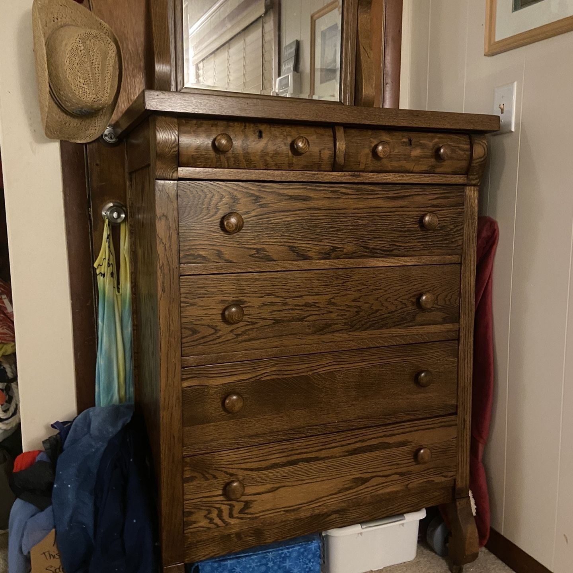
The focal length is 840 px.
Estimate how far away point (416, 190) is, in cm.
192.0
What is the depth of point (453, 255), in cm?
197.6
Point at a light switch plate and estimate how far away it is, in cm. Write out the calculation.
Location: (505, 106)
Opposite edges: (505, 85), (505, 133)
Span in the image = 133 - 85 = 48 px
True span ~ 11.4 cm
Depth = focal length * true span / span in the image = 840 * 11.4 / 48 = 199.5 cm
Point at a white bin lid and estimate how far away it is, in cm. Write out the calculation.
Location: (376, 524)
Opposite edges: (322, 534), (424, 514)
Span in the image = sqrt((424 - 322)**2 + (534 - 514)**2) = 104 px
True span ~ 25.0 cm
Depth = focal length * true span / span in the image = 840 * 25.0 / 104 = 201.9 cm
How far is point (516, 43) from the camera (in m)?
1.957
